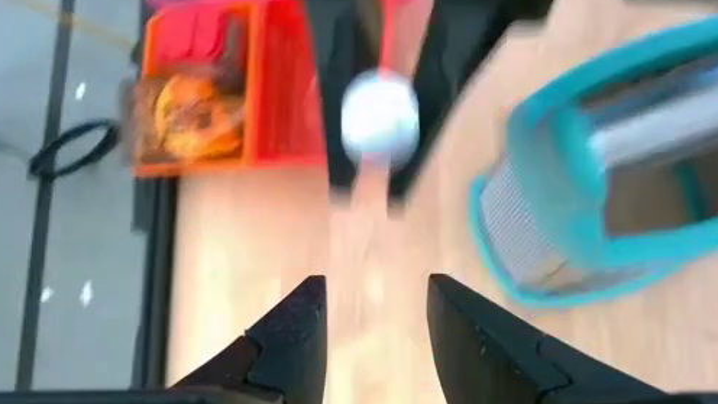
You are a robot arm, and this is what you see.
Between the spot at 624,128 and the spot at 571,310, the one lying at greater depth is the spot at 571,310.
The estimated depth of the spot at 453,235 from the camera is 382mm.
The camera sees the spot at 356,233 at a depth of 401mm.
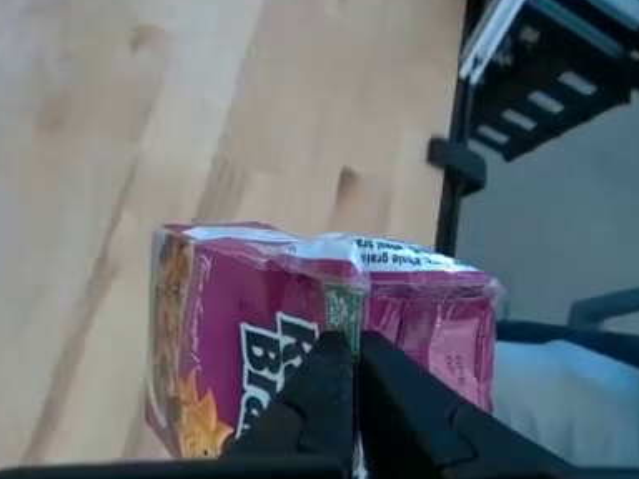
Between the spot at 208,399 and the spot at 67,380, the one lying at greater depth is the spot at 67,380.
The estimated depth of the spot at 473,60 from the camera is 499mm.
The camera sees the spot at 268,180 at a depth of 381mm.
